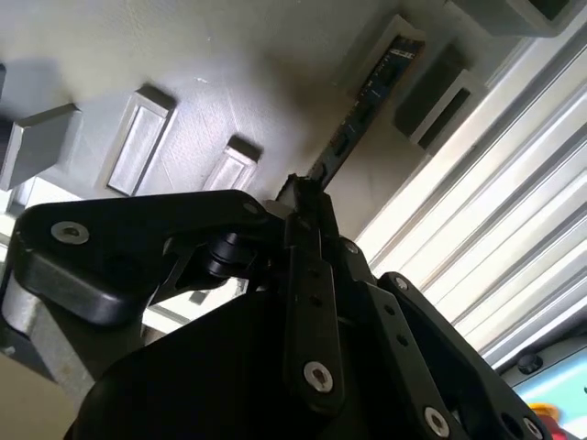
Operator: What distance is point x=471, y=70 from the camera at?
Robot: 17 cm
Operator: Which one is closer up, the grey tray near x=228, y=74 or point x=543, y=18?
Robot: Point x=543, y=18
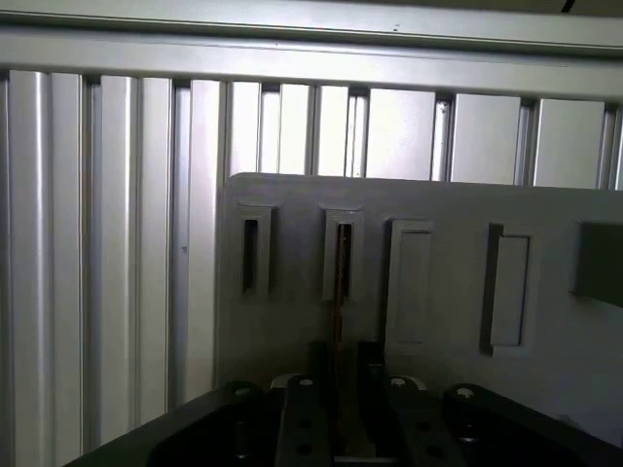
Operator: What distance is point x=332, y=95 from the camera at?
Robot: 17 cm
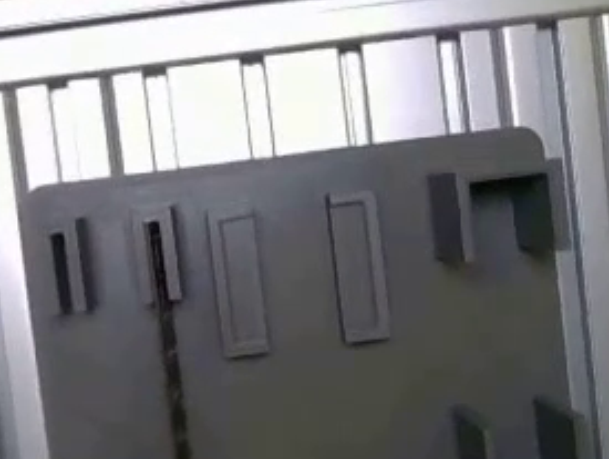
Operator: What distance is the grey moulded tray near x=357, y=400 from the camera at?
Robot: 35 cm
